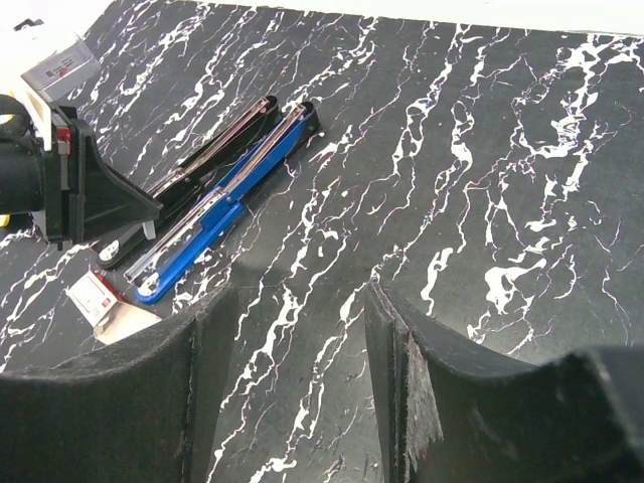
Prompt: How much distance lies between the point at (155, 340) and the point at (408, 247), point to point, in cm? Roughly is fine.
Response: It's about 30 centimeters.

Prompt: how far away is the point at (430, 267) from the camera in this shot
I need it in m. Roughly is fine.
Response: Approximately 0.35 meters.

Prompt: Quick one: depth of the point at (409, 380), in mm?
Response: Estimated at 91 millimeters.

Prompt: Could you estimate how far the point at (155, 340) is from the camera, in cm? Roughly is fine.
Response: Looks like 9 centimeters.

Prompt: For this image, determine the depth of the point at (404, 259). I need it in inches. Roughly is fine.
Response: It's about 14 inches away.

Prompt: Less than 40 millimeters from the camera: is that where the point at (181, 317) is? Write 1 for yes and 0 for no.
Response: 0

